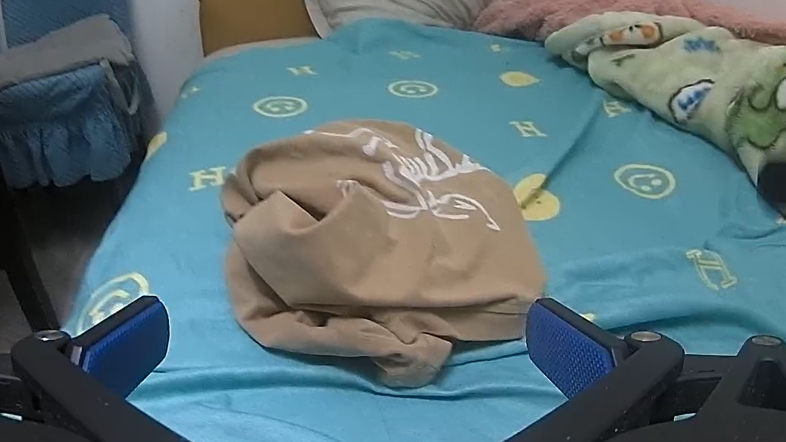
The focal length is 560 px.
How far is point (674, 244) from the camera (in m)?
0.463
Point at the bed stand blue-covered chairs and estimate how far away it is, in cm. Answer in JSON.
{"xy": [47, 68], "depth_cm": 97.4}
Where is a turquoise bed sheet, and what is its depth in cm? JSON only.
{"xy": [606, 247], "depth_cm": 44.5}
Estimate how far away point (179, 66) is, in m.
1.372
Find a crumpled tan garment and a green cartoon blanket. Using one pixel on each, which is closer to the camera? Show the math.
Crumpled tan garment: at (378, 247), depth ~ 34.5 cm
Green cartoon blanket: at (755, 98), depth ~ 55.6 cm
Compare the depths: 34.5 < 55.6
Answer: crumpled tan garment
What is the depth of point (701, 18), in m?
0.789
